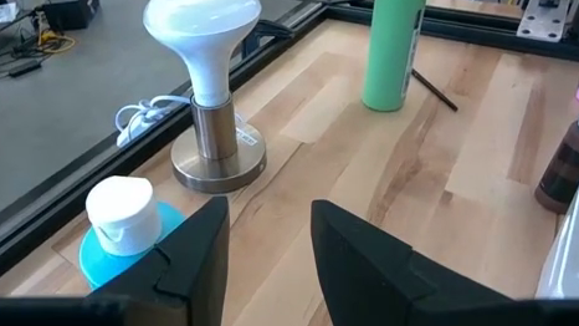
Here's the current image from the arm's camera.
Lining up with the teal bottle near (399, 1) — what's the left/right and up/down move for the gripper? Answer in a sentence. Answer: Lining up the fingers on the teal bottle near (399, 1) means moving them 15.0 centimetres right and 5.3 centimetres up.
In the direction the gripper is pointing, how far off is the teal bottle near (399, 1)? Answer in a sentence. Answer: Moving straight along its axis, the tool tip reaches the level of the teal bottle near (399, 1) after 31.8 centimetres.
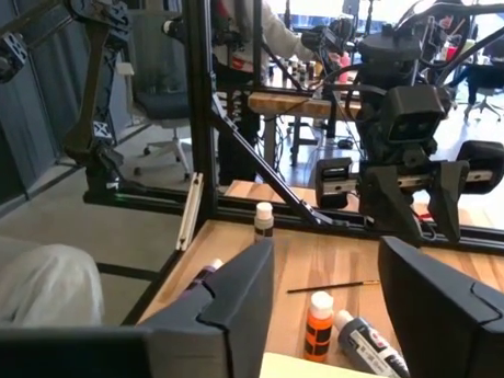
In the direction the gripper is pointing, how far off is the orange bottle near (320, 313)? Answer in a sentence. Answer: Moving straight along its axis, the tool tip reaches the level of the orange bottle near (320, 313) after 26.0 centimetres.
